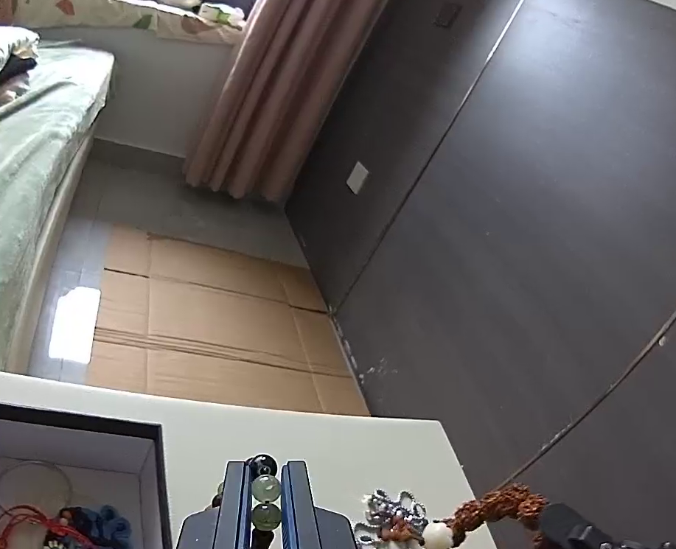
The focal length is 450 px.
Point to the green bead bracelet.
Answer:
[267,511]

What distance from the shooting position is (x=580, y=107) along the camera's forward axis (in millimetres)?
777

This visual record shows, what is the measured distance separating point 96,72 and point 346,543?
50.38 inches

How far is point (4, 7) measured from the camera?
104.5 cm

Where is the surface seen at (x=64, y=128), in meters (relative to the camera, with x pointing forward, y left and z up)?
(0.658, 0.454, 0.277)

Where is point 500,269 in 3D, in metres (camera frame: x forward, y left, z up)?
(0.884, -0.331, 0.020)

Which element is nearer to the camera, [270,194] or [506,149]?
[506,149]

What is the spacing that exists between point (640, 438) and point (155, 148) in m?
1.73

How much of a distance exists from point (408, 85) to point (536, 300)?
81.8 cm

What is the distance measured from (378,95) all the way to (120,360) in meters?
1.15

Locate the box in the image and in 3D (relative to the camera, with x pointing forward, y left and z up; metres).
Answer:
(68, 435), at (0.213, 0.153, -0.088)

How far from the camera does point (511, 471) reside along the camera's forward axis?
726 mm

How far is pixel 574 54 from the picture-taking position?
2.617 ft

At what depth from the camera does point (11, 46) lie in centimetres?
61.7

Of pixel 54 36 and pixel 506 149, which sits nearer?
pixel 506 149

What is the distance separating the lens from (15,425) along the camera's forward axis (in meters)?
0.20

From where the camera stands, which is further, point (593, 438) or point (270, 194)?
point (270, 194)

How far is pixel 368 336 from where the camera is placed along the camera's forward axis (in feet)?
3.96

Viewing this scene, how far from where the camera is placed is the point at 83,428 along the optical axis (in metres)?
0.21
